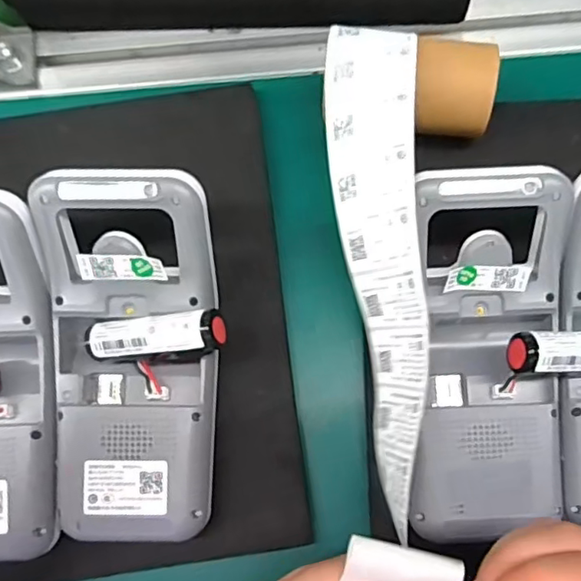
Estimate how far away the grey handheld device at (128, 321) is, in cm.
26.5
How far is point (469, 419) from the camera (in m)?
0.248
